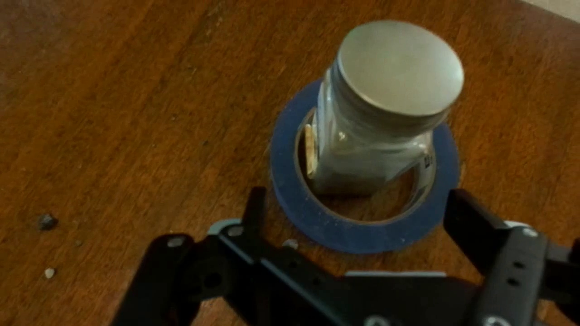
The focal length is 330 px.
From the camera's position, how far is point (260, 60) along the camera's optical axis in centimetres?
23.4

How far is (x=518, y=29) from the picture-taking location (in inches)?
10.08

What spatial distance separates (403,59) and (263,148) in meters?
0.121

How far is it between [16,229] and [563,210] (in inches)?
13.16

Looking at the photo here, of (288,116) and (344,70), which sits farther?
(288,116)

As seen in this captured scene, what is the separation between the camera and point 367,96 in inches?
4.09

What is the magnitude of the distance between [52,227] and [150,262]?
13.9 centimetres

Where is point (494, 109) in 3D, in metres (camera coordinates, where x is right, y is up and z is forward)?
(0.142, 0.038, 0.233)

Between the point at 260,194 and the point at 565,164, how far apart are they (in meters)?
0.211

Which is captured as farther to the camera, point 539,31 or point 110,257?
point 539,31

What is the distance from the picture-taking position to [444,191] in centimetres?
18.9

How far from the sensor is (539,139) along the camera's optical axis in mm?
227

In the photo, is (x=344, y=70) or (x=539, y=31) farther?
(x=539, y=31)

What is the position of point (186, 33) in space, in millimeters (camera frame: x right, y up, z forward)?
(-76, 94, 238)

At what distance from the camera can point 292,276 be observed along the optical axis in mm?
86

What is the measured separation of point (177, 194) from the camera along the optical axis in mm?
204

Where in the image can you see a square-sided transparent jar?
(371, 131)

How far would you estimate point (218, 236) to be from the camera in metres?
0.113
